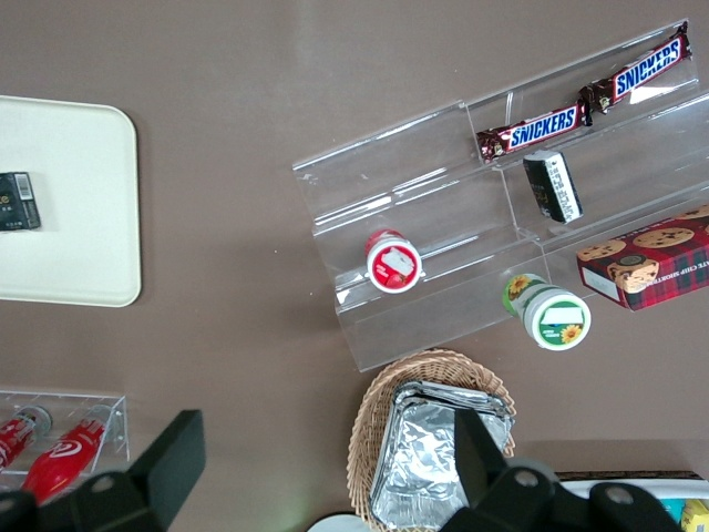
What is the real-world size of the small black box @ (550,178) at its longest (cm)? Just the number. 7.8
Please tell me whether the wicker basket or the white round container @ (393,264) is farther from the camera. wicker basket
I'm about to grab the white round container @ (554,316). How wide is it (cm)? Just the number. 4.6
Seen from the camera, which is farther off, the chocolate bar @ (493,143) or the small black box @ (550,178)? chocolate bar
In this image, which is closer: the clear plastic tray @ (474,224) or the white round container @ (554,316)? white round container
